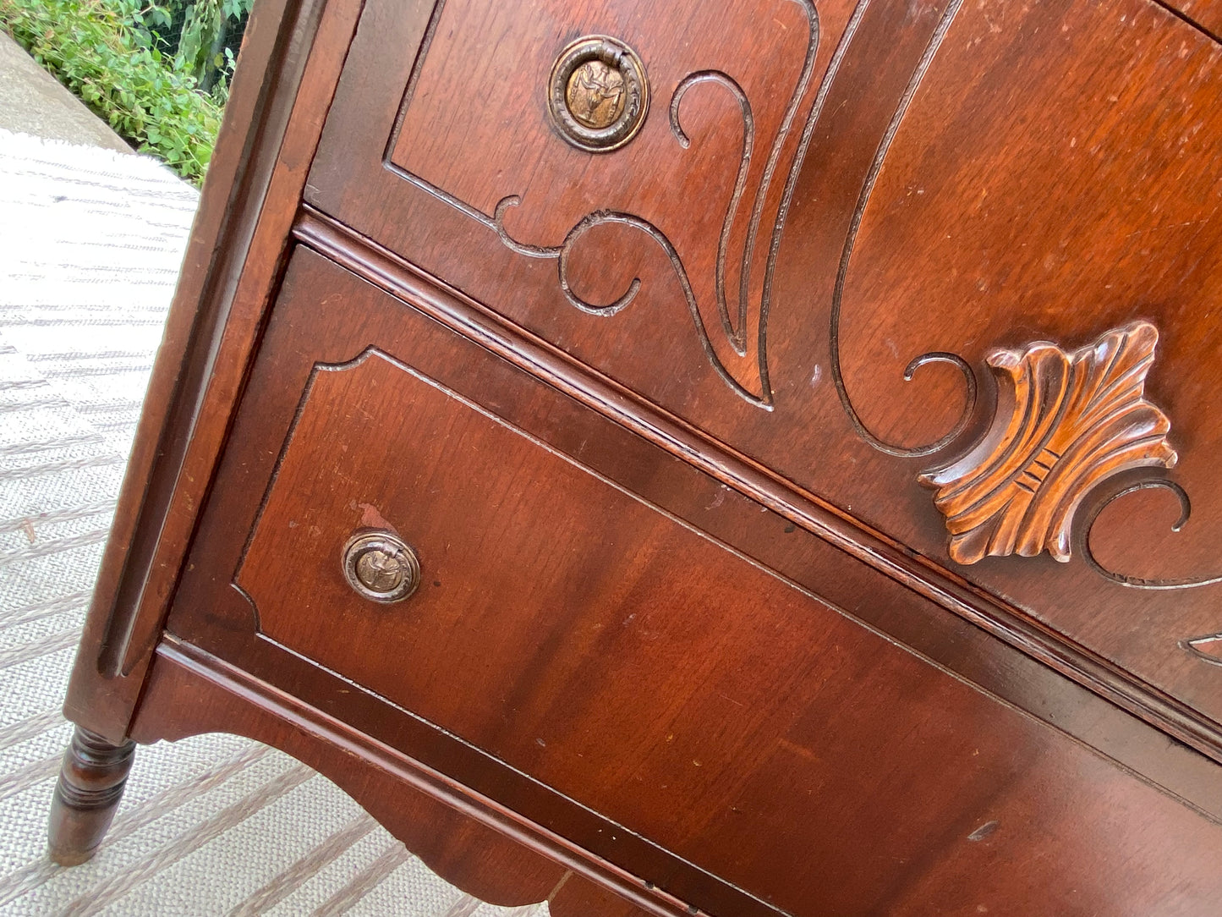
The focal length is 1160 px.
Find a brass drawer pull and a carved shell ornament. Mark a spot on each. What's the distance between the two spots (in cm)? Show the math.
Brass drawer pull: pixel (598, 93), depth ≈ 52.6 cm
Carved shell ornament: pixel (1052, 444), depth ≈ 55.5 cm
Offset in the image plane ≈ 26.9 cm
Depth offset = 55.5 - 52.6 = 2.9 cm
Straight-line distance = √(offset in the image plane² + depth offset²) = √(26.9² + 2.9²) = 27.1 cm
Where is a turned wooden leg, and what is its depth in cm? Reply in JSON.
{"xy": [87, 795], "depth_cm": 77.7}
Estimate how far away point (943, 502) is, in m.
0.581
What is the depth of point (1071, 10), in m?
0.498
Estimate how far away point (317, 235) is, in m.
0.577
